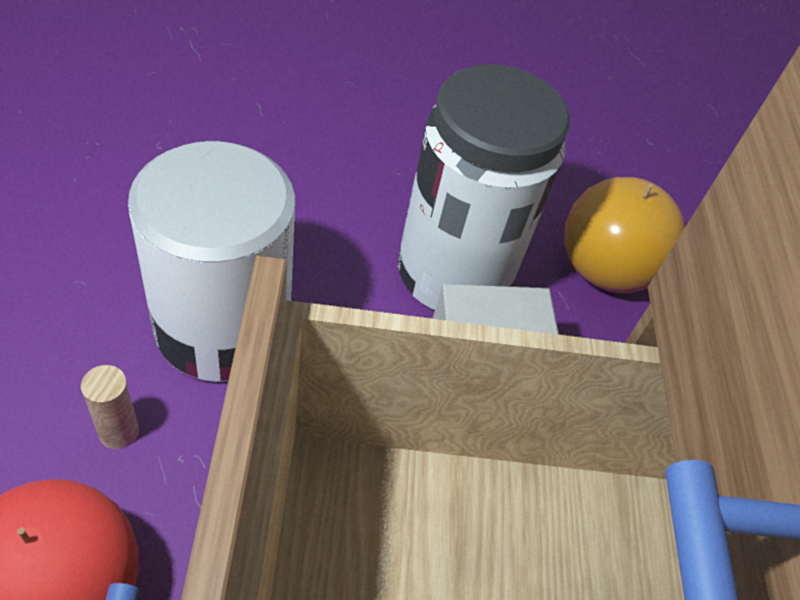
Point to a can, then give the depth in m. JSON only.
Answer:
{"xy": [207, 246], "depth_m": 0.345}

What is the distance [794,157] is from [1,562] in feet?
0.989

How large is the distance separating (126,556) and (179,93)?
34.5 cm

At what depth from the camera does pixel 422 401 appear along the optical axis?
371 mm

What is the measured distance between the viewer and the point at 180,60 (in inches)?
22.89

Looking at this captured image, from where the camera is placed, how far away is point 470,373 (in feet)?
1.145

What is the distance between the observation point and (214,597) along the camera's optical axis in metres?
0.232

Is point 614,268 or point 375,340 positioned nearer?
point 375,340

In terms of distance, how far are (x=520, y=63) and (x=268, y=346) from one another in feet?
1.405

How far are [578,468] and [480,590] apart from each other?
85 mm

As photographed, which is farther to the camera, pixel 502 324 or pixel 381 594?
pixel 502 324

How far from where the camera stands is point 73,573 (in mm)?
305

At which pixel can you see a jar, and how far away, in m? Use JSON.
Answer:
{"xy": [481, 179], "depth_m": 0.385}

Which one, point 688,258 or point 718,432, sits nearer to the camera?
point 718,432

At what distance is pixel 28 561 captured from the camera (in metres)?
0.301

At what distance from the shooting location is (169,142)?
531 millimetres

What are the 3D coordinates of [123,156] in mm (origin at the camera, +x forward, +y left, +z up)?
(518, 178, 93)

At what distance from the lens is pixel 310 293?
1.554 ft

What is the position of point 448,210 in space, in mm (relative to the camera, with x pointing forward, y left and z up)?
(408, -25, 45)
